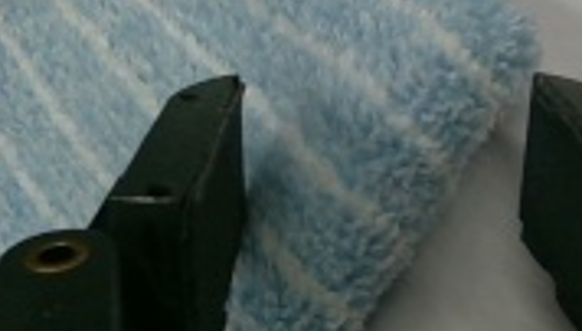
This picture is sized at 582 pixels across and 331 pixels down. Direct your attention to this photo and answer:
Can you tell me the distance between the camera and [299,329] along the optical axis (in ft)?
0.303

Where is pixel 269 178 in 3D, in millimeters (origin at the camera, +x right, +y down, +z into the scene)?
(-3, 2, 103)

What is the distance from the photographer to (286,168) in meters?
0.101

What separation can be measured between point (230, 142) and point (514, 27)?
4.1cm

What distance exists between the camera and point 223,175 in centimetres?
8.5

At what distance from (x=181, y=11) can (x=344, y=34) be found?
0.148 feet

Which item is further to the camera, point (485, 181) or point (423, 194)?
point (485, 181)

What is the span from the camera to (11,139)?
141mm

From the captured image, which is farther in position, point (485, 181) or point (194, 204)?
point (485, 181)

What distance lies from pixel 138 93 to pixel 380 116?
0.055 metres

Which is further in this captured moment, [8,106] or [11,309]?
[8,106]

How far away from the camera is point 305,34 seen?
4.35 inches

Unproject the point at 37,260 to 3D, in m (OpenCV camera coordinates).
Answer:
(-0.024, 0.009, 0.069)

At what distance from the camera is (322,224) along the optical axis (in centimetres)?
9.5

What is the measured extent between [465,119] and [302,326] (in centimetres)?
3.3

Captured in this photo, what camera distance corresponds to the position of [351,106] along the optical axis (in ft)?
0.319

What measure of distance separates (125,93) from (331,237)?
59 millimetres

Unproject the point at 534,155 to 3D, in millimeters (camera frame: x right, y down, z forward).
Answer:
(32, -1, 92)

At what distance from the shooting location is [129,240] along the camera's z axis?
0.071 meters

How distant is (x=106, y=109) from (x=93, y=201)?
2.0cm

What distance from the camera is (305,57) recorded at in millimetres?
108

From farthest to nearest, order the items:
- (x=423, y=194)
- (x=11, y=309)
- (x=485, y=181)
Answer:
(x=485, y=181) > (x=423, y=194) > (x=11, y=309)

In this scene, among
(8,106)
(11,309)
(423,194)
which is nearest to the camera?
(11,309)
